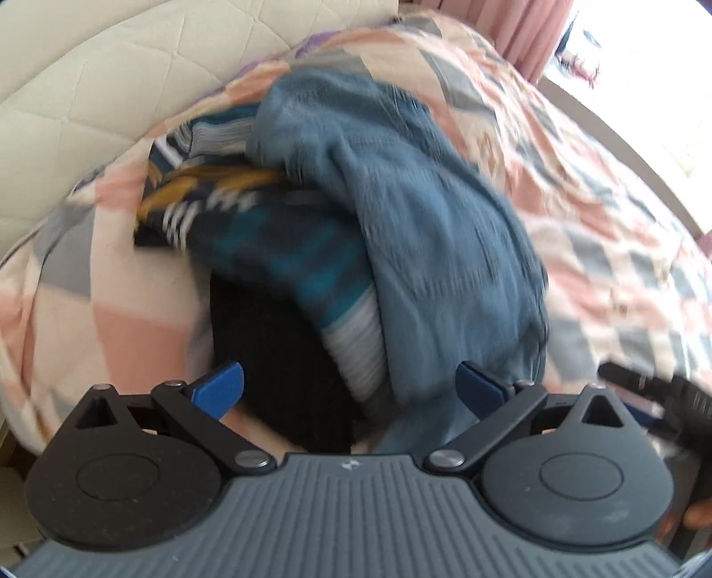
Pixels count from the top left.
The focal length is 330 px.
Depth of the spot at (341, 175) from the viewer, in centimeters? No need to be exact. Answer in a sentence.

Along the camera's viewing axis, the spot at (341, 175) is 25cm out.

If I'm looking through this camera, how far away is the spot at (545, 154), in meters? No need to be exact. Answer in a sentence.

From the lens, the spot at (545, 154) is about 0.68m away.

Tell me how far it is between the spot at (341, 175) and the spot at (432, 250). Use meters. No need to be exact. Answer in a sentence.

The spot at (341, 175) and the spot at (432, 250) sit about 0.09m from each other.

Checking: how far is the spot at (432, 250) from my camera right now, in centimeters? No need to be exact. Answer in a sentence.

Seen from the camera, the spot at (432, 250) lies at a depth of 25cm.

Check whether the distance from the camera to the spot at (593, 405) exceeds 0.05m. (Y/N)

Y

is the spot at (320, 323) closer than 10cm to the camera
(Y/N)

N

